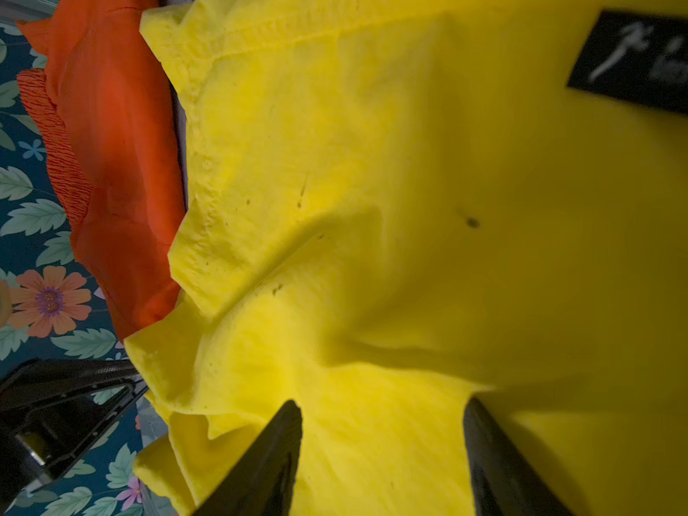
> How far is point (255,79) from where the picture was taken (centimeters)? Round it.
14 centimeters
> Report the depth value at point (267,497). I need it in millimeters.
73 millimeters
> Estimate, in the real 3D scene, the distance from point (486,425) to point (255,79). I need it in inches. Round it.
6 inches
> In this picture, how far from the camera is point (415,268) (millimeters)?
97 millimeters
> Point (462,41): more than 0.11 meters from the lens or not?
no
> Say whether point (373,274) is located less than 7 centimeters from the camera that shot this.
no
